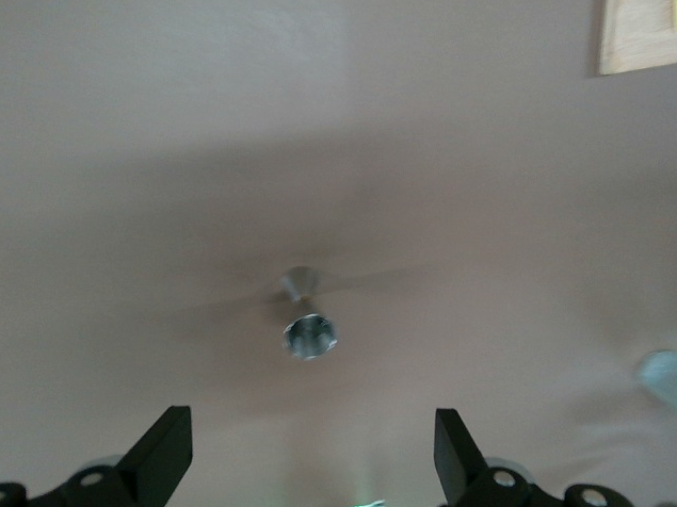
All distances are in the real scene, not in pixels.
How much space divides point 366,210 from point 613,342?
0.456 metres

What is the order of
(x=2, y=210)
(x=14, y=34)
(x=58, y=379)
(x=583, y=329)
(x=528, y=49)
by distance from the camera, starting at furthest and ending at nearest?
1. (x=583, y=329)
2. (x=58, y=379)
3. (x=528, y=49)
4. (x=2, y=210)
5. (x=14, y=34)

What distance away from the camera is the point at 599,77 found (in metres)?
0.455

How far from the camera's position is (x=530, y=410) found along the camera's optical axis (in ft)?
2.112

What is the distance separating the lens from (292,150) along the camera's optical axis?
427 millimetres

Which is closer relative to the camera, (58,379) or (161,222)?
(161,222)

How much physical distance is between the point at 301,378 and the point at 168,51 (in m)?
0.398

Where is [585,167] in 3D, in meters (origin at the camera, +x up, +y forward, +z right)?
(0.104, 0.496, 0.300)

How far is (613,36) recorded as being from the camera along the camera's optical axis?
426 mm

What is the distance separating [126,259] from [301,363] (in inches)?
9.52

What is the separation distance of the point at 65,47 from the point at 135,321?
278 millimetres

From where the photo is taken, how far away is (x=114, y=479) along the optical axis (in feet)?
0.339

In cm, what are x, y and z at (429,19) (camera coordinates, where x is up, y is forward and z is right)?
(22.8, 40.2, 8.8)

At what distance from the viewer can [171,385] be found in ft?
1.662

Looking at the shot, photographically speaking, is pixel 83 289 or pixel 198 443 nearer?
pixel 83 289

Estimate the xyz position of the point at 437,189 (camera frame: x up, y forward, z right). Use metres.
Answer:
(0.074, 0.472, 0.113)

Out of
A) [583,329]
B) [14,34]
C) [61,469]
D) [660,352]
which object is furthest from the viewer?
[660,352]

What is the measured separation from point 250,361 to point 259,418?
94 mm

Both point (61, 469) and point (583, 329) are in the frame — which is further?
point (583, 329)

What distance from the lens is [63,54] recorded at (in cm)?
36.0

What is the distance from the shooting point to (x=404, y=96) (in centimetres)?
42.6

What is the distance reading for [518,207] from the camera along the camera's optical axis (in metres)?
0.500

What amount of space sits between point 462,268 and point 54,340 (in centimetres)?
48.2
